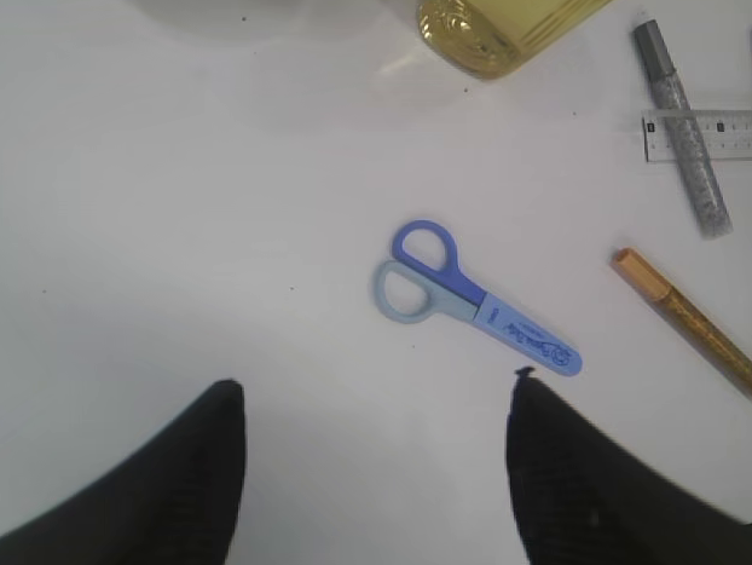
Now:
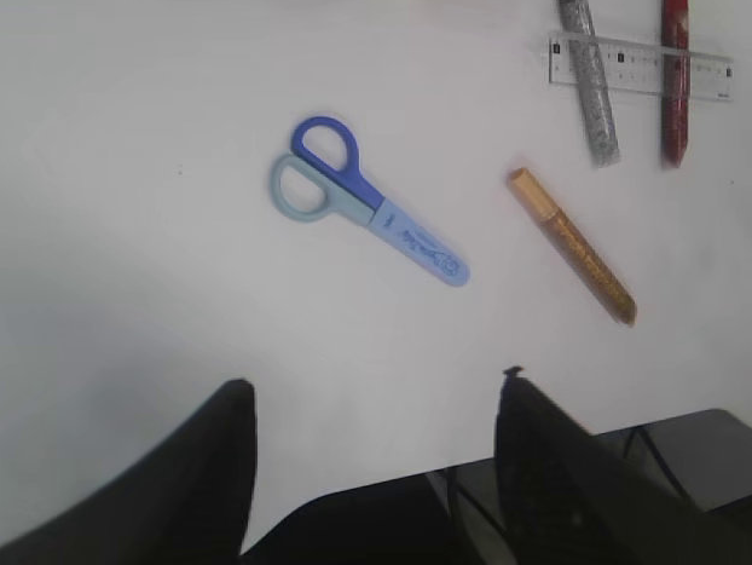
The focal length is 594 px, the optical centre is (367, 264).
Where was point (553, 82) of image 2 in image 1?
[650, 161]
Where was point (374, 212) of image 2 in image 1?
[477, 308]
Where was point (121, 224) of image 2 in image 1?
[242, 341]
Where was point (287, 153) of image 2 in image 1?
[388, 259]
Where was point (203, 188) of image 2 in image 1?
[313, 299]
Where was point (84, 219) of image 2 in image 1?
[210, 339]
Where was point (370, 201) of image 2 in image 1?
[472, 297]
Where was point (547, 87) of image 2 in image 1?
[644, 165]
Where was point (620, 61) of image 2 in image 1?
[720, 130]
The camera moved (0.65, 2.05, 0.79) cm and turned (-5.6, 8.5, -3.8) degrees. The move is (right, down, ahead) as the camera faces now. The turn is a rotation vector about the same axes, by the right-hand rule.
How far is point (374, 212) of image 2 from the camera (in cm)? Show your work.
Match in image 1: (477, 308)
Lens distortion: small
Corrected for the turn = (477, 308) rotated by (5.6, -8.5, 3.8) degrees = (386, 254)
Shift in y = 254 − 212 = 42 px
Pixels from centre = 254 − 264 = -10 px
Depth = (focal length × move down − pixels from centre × move ahead) / shift = (594 × 2.05 − (-10) × 0.79) / 42 = (1217.7 − (-7.9)) / 42 = 1225.6 / 42 = 29.2 cm
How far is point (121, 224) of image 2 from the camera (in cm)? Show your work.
Match in image 1: (242, 341)
Lens distortion: small
Corrected for the turn = (242, 341) rotated by (5.6, -8.5, 3.8) degrees = (144, 273)
Shift in y = 273 − 224 = 49 px
Pixels from centre = 273 − 264 = 9 px
Depth = (focal length × move down − pixels from centre × move ahead) / shift = (594 × 2.05 − 9 × 0.79) / 49 = (1217.7 − 7.11) / 49 = 1210.59 / 49 = 24.7 cm
